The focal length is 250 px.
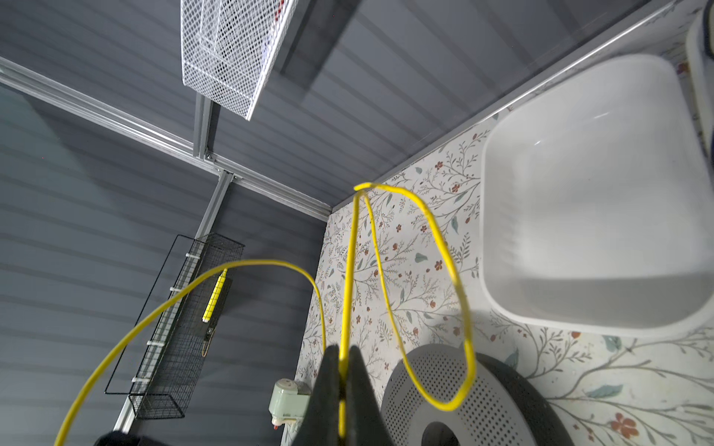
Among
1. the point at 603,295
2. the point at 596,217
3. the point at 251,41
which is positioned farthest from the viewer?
the point at 251,41

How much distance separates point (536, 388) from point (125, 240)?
876 millimetres

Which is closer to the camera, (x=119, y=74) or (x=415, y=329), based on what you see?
(x=415, y=329)

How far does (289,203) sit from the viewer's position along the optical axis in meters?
0.909

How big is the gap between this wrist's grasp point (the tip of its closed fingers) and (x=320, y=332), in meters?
0.645

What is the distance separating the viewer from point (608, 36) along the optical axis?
322 mm

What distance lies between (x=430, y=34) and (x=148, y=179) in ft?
2.567

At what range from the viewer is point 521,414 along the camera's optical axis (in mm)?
214

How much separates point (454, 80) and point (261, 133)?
474 mm

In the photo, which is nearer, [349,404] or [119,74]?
[349,404]

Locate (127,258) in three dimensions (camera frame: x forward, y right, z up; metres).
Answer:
(0.649, -0.561, -0.099)

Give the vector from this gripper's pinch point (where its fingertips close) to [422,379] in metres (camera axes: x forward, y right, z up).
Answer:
(0.208, 0.096, -0.133)

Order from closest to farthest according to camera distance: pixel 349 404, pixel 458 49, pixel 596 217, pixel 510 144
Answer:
pixel 349 404 → pixel 596 217 → pixel 510 144 → pixel 458 49

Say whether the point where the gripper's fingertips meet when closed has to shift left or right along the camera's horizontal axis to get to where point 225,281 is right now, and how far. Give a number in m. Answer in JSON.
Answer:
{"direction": "left", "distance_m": 0.289}

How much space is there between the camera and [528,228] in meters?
0.316

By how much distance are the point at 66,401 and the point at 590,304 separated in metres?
0.937

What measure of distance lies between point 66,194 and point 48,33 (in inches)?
13.00

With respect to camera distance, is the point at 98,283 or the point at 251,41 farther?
the point at 98,283

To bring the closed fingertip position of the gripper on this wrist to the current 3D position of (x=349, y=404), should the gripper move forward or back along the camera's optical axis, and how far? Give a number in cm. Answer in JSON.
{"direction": "back", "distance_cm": 2.6}

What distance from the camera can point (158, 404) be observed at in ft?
1.907

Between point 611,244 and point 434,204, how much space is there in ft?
0.837

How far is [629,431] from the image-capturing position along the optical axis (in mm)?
203

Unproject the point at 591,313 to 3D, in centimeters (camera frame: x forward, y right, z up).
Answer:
(24.0, 23.8, -8.6)

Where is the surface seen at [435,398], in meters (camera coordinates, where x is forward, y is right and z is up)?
(0.281, 0.103, -0.191)

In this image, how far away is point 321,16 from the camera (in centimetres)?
38.8

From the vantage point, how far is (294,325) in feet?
2.699

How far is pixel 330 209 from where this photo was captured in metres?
0.971
